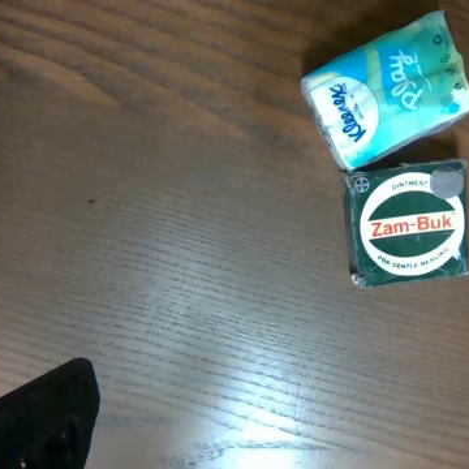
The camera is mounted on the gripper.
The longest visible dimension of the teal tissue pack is 7.6 cm.
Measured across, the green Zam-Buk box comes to 6.3 cm.
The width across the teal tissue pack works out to 5.0 cm.
